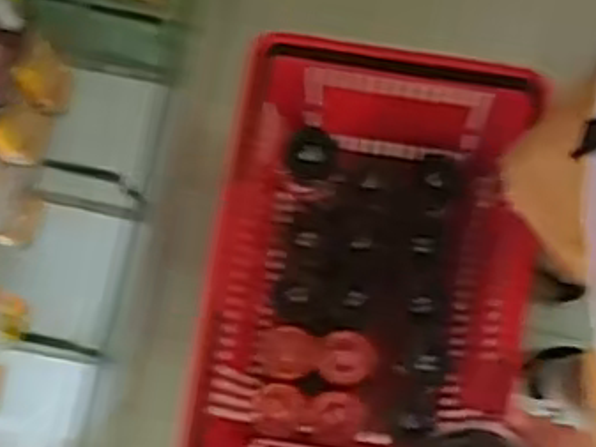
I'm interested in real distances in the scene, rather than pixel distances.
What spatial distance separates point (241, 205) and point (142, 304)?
43.2 centimetres

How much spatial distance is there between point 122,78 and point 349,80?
515 millimetres

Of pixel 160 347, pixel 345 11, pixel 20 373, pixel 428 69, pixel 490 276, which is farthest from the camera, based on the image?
pixel 345 11

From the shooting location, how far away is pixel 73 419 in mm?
1450

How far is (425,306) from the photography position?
1224 mm

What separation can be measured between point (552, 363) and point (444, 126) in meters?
0.471

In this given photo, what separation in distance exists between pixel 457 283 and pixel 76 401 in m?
0.582

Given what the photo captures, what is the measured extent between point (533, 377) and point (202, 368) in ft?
2.211

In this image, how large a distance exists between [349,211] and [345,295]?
10.9cm

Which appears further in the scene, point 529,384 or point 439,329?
point 529,384

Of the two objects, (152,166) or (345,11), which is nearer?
(152,166)

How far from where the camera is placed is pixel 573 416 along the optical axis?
1495 mm

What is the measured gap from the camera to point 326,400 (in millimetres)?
1198

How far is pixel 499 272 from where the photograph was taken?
4.102 ft

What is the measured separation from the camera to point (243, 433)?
1.206 metres

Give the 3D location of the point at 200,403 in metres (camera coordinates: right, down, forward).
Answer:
(-0.101, 0.187, 1.056)

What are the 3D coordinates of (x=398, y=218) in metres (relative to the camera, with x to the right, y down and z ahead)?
(0.123, -0.006, 1.244)

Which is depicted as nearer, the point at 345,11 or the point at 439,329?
the point at 439,329

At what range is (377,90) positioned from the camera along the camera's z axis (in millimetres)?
1177

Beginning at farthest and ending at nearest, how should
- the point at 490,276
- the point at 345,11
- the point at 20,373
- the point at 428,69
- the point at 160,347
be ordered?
1. the point at 345,11
2. the point at 160,347
3. the point at 20,373
4. the point at 490,276
5. the point at 428,69

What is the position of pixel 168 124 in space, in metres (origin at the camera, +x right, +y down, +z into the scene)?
(-0.203, -0.156, 1.612)

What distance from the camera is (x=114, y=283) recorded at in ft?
4.974

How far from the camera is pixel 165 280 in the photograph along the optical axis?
156.4 cm
